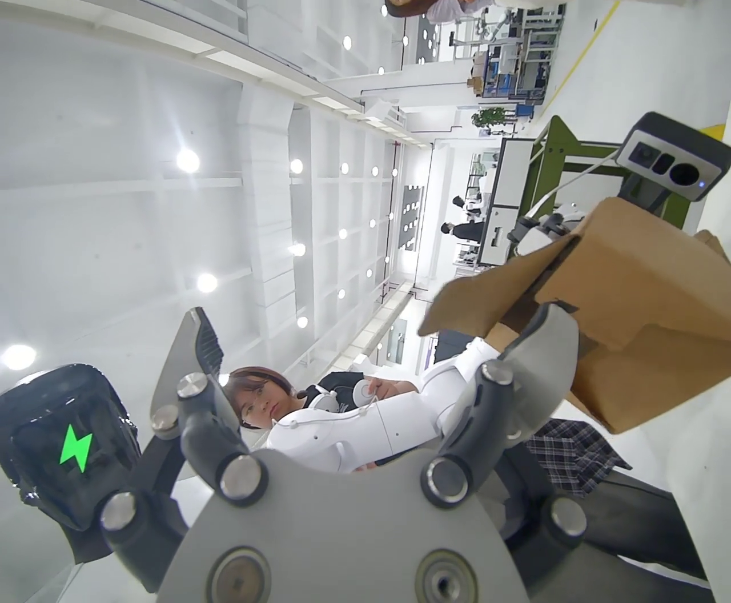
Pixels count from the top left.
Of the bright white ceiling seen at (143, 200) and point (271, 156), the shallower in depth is the bright white ceiling seen at (143, 200).
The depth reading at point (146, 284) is 359 centimeters.
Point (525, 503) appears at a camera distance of 7 centimeters.
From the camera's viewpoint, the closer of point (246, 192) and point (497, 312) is point (497, 312).
